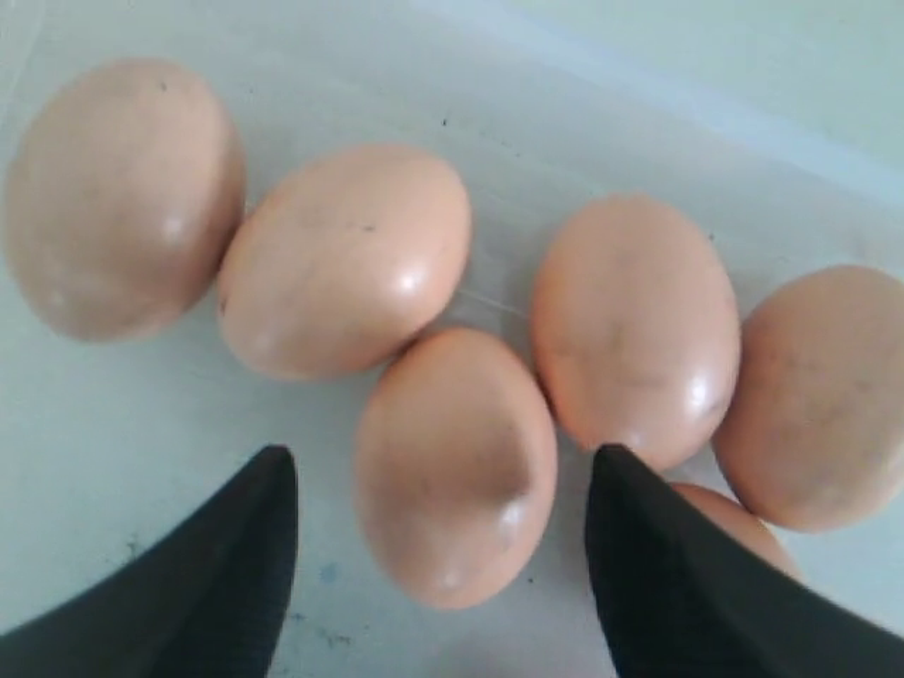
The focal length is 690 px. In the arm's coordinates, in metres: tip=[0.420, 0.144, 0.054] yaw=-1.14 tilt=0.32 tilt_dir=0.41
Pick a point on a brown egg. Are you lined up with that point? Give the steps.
Brown egg: at (123, 205)
Where the gripper would land: (445, 480)
Gap right in the picture ≈ -0.059 m
Gap up in the picture ≈ 0.048 m
Picture right, in the arm's axes = (cos(yaw), sin(yaw)) = (cos(-1.14), sin(-1.14)) = (0.418, -0.909)
Picture up, in the arm's axes = (-sin(yaw), cos(yaw)) = (0.909, 0.418)
Move = gap right × picture right + gap up × picture up = -0.059 × (0.418, -0.909) + 0.048 × (0.909, 0.418) = (0.019, 0.074) m
Target = tip + move = (0.420, 0.144) + (0.019, 0.074) = (0.439, 0.218) m
Distance to move = √(0.019² + 0.074²) = 0.076 m
Lined up (within 0.02 m)? 0.076 ≥ 0.02, so no
